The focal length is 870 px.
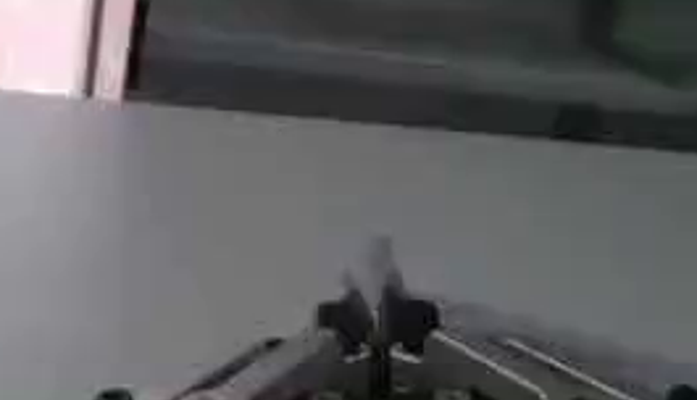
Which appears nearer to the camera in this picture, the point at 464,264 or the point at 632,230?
the point at 464,264

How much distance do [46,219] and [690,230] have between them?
1.265ft

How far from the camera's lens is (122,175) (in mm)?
452

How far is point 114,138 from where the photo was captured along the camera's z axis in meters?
0.499

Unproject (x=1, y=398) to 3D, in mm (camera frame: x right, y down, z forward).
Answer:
(-107, 60, 271)

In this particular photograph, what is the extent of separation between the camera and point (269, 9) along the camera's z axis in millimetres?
1319

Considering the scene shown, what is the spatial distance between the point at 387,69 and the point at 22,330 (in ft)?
3.069

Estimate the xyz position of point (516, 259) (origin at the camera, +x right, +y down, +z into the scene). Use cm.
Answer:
(8.5, 2.9, 45.4)

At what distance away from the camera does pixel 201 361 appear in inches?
12.18

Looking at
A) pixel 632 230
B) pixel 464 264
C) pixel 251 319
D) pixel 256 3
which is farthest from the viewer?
pixel 256 3

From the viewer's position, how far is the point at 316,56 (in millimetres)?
1151

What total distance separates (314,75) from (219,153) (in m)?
0.650

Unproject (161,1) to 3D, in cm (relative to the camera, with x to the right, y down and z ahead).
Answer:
(-27.0, -28.6, 121.8)

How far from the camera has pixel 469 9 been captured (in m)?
1.628

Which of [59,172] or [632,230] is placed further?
[632,230]

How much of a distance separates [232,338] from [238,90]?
3.981 feet

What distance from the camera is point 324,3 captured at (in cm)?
143.2

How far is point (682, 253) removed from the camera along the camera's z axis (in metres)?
0.513

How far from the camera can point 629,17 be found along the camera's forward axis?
160.5 centimetres

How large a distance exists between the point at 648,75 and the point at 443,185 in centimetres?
108.9

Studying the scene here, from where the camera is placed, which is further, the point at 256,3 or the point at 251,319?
the point at 256,3

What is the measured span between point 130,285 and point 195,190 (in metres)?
0.112

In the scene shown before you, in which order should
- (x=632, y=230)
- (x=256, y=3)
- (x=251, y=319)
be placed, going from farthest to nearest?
(x=256, y=3)
(x=632, y=230)
(x=251, y=319)
